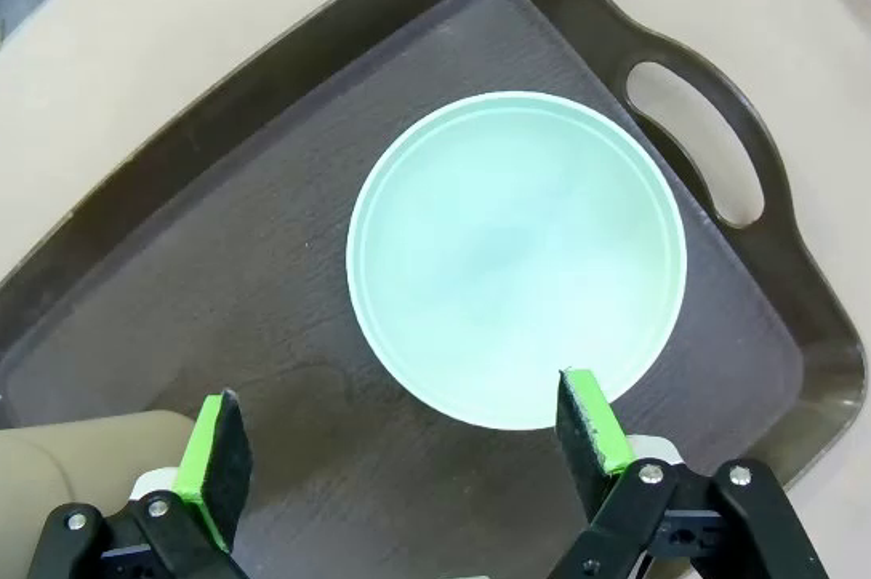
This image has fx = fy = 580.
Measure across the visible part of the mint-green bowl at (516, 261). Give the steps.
Real size ≈ 11.4 cm
Edge pixels: (360, 328), (670, 189)
Size in pixels = √((670 - 360)² + (328 - 189)²) = 340 px
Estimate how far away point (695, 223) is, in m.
0.240
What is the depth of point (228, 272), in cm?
24.6
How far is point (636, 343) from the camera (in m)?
0.188
